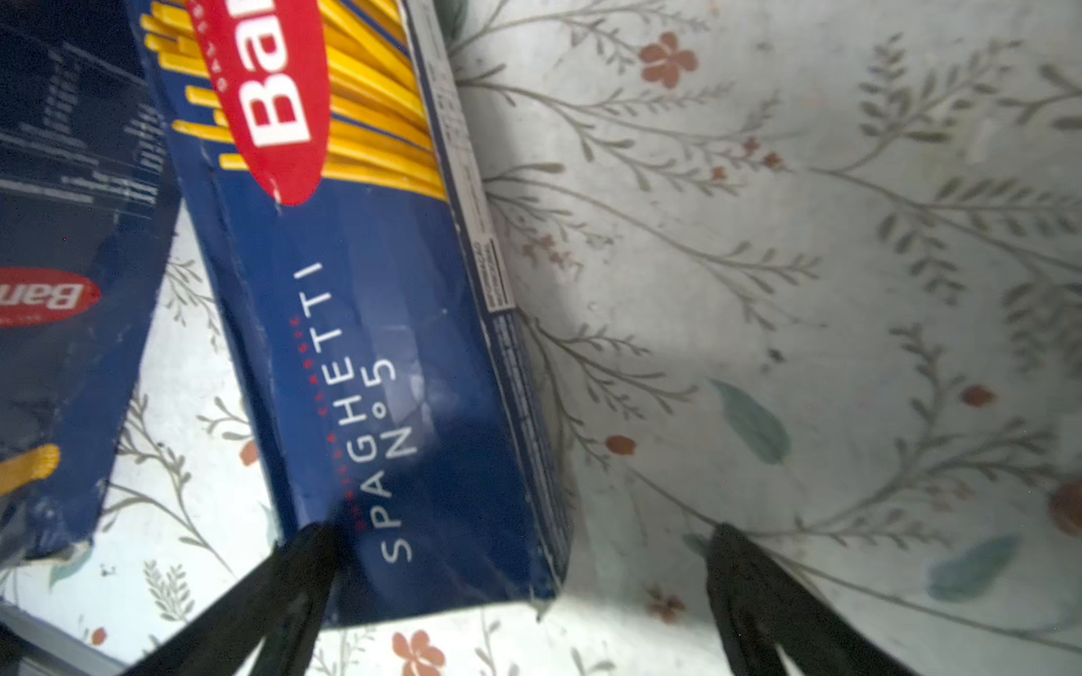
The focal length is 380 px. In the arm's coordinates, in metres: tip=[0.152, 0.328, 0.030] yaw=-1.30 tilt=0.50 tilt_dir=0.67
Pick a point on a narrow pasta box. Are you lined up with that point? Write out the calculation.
Narrow pasta box: at (324, 160)
Spot straight below the gripper: (517, 546)
Offset right in the picture ≈ -0.037 m
Offset up in the picture ≈ 0.085 m
Picture right, in the arm's axes = (cos(yaw), sin(yaw)) = (cos(-1.30), sin(-1.30)) = (0.267, -0.964)
Picture up, in the arm's axes = (-sin(yaw), cos(yaw)) = (0.964, 0.267)
Move = offset right × picture right + offset up × picture up = -0.037 × (0.267, -0.964) + 0.085 × (0.964, 0.267) = (0.072, 0.058) m
Goal = tip + move = (0.152, 0.328) + (0.072, 0.058) = (0.224, 0.386) m
Length of the move = √(0.072² + 0.058²) = 0.092 m
Lined up (within 0.02 m)? 0.092 ≥ 0.02, so no
